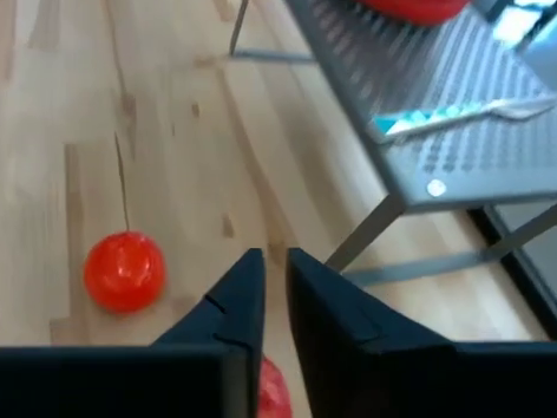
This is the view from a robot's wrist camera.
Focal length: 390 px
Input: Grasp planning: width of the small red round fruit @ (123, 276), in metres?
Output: approx. 0.051 metres
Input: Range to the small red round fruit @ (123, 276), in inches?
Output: approx. 9.5 inches
